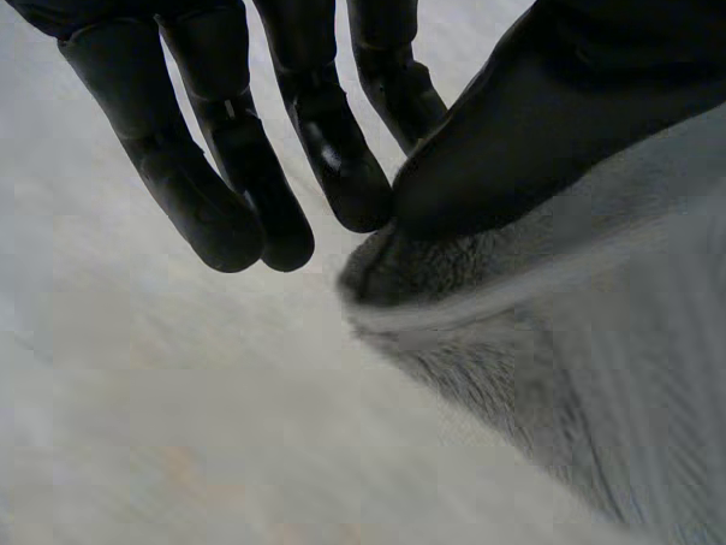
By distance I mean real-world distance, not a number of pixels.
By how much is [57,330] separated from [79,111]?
337 millimetres

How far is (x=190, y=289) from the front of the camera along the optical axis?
2.006 ft

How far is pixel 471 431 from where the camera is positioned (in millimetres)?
521

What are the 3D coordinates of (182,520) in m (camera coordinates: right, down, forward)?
(-0.200, 0.273, 0.513)

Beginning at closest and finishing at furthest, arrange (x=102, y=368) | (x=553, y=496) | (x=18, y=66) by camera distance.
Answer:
(x=553, y=496) < (x=102, y=368) < (x=18, y=66)

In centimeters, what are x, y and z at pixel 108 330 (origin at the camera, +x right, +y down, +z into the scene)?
(-32.6, 7.4, 60.0)

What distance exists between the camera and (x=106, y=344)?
1.949 ft

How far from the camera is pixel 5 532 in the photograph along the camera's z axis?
0.524m

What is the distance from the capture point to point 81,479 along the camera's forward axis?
0.538 meters

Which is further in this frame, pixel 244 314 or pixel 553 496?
pixel 244 314

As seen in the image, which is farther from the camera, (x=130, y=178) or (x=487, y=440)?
(x=130, y=178)

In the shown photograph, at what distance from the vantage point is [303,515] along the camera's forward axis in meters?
0.504

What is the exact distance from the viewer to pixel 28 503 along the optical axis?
0.534m

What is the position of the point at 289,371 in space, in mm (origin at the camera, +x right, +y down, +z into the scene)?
(-89, 118, 564)

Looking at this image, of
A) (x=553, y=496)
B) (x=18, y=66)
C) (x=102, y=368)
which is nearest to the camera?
(x=553, y=496)

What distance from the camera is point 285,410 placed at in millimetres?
547

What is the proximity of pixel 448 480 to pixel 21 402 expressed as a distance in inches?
20.66

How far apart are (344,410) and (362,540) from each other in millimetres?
135

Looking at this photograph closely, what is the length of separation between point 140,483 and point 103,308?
8.86 inches

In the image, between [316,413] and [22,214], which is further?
[22,214]

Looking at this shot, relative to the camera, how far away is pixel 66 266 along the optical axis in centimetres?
63.4

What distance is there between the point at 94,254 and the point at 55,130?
0.721ft

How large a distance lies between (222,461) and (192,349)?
140mm
